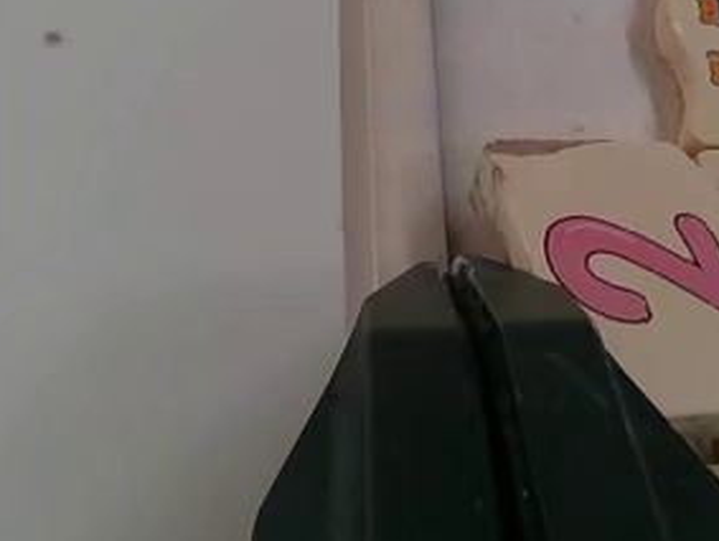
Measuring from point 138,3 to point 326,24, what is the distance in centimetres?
2.3

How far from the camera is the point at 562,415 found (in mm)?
72

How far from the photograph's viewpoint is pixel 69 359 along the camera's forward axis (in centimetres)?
10.6

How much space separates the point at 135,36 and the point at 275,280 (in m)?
0.036

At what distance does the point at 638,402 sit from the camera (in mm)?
75

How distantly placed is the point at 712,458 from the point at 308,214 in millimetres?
50

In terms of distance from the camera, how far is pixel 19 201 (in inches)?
4.39

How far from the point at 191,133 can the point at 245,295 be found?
0.068ft

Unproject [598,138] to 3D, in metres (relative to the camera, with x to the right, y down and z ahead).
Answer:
(0.028, -0.015, 0.115)

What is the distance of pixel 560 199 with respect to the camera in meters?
0.104

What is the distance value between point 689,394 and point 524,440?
0.098ft

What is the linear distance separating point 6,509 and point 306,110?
0.053m

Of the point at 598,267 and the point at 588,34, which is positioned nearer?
the point at 598,267

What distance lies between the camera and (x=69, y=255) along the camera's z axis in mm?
110

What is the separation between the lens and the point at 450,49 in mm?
119

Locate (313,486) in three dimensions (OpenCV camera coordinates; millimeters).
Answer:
(-3, 15, 70)

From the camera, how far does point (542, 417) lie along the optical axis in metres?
0.072

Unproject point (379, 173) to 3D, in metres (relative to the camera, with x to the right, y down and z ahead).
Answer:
(0.002, -0.011, 0.113)

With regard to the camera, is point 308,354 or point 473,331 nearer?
point 473,331

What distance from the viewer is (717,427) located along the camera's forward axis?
9.5 centimetres
